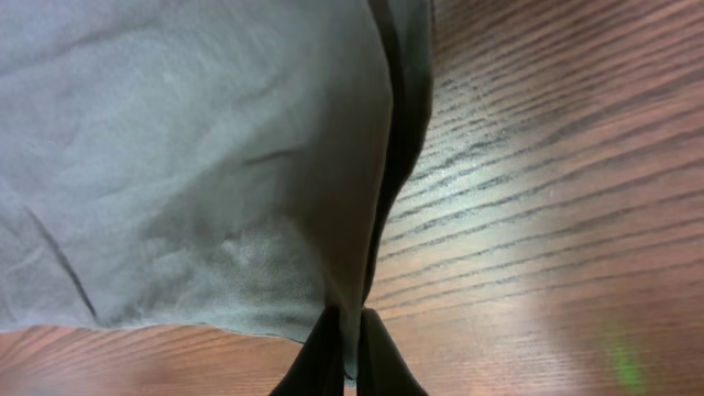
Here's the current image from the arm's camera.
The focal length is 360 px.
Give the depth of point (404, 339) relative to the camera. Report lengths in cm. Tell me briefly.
Relative to the camera, point (404, 339) sits at a depth of 18.4 centimeters.
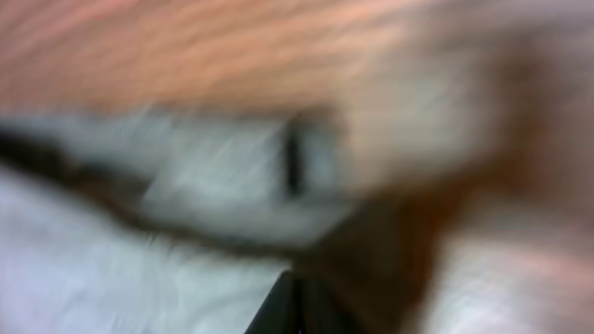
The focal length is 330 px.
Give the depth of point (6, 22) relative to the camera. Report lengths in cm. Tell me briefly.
Relative to the camera, point (6, 22) sits at a depth of 18.6 centimeters.
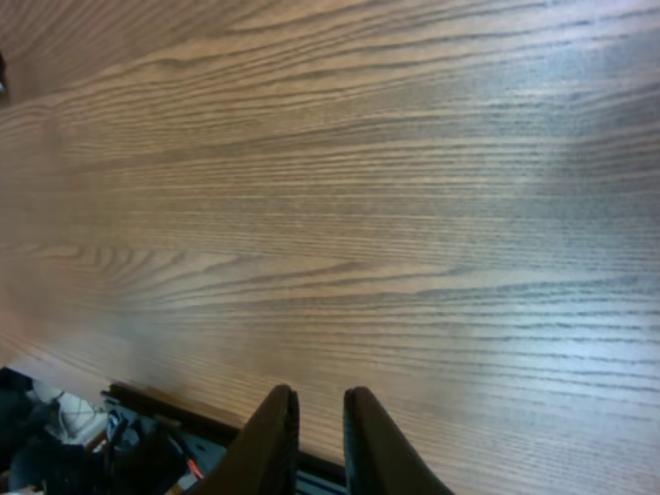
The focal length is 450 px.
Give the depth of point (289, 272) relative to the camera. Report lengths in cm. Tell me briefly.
Relative to the camera, point (289, 272) sits at a depth of 34.4 centimeters.
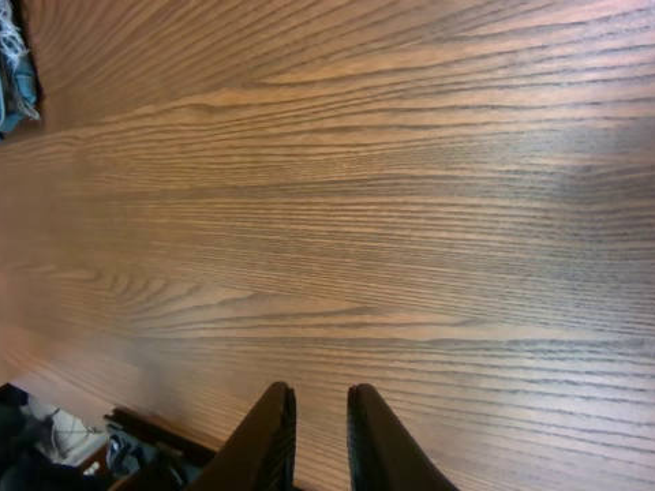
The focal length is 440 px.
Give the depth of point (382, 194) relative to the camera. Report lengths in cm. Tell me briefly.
Relative to the camera, point (382, 194) sits at a depth of 28.3 centimeters.
